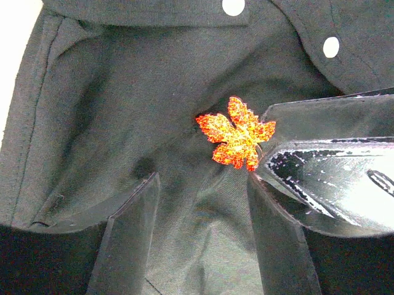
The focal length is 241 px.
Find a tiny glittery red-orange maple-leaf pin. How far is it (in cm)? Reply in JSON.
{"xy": [237, 133], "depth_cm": 14.1}
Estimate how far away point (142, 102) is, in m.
0.128
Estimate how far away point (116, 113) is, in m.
0.128
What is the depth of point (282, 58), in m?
0.138
